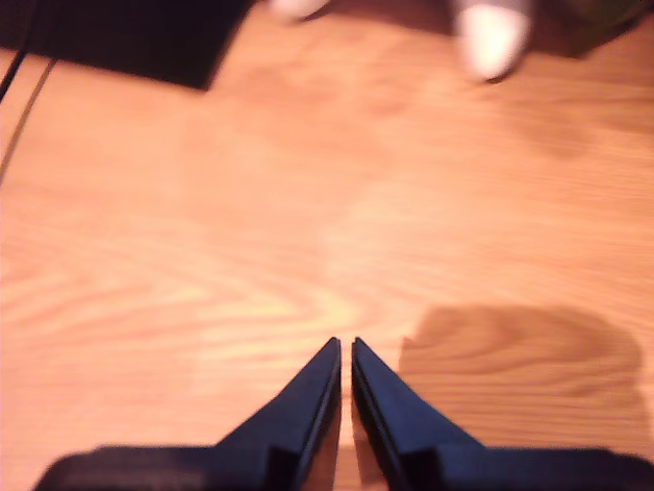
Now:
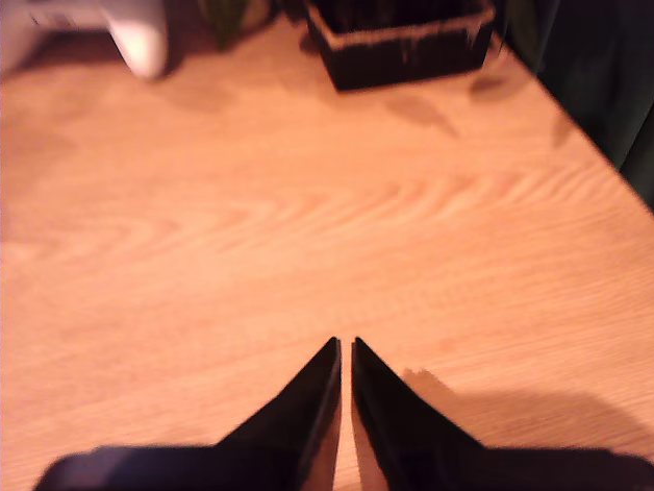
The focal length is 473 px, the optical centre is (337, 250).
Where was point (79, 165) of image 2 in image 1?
[378, 185]
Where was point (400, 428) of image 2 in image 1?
on the gripper
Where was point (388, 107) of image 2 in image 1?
out of view
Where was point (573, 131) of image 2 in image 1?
out of view
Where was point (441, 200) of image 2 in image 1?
out of view
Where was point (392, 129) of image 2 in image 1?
out of view
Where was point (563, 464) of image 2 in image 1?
on the gripper
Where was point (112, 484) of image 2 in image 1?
on the gripper
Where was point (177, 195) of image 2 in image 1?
[496, 269]
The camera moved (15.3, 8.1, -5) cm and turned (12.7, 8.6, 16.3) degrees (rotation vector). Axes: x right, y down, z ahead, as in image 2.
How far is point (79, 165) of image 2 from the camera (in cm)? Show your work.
Same point in image 1: (378, 185)
Lens distortion: small
With the camera's turn undone = (378, 185) rotated by (-12.7, -8.6, -16.3) degrees = (303, 290)
Shift in x = 303 - 79 = 224 px
Pixels from centre = 303 - 337 = -34 px
Depth = (focal length * move right - pixels from centre * move ahead) / shift = (473 * 15.3 - (-34) * (-5)) / 224 = (7236.9 - 170) / 224 = 7066.9 / 224 = 31.5 cm
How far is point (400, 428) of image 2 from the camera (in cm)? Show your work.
Same point in image 1: it moves with the camera, so can't triangulate
Depth ~ 8.4 cm
